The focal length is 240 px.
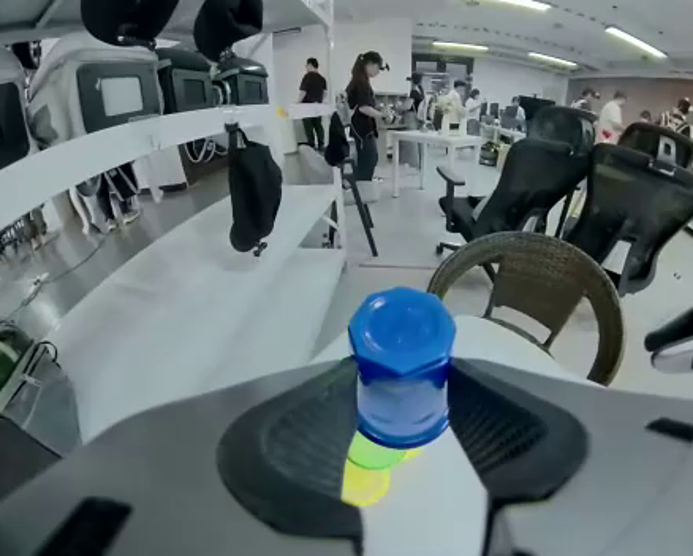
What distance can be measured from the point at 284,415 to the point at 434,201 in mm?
2758

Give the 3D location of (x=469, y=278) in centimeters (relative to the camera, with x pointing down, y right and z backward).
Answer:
(1.7, 81.7, -146.8)

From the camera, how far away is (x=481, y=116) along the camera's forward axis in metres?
3.950

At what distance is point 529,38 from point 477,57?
4.022 feet

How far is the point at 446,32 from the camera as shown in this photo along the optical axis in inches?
115.19

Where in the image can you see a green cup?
(378, 450)

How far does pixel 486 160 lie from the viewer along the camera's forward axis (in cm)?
358.7

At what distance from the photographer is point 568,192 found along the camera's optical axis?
0.725 meters

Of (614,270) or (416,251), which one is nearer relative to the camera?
(614,270)

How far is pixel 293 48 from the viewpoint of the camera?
131.03 inches

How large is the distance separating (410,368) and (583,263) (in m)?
0.716

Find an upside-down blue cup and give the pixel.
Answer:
(401, 369)

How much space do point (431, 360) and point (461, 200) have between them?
1467mm

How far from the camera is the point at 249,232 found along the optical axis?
0.527 m

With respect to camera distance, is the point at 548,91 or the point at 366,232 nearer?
the point at 366,232

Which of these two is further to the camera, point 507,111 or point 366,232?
point 507,111

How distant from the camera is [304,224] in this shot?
35.59 inches

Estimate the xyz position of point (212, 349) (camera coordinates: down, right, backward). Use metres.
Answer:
(0.146, -0.271, -0.471)

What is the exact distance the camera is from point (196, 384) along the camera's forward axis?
418 millimetres
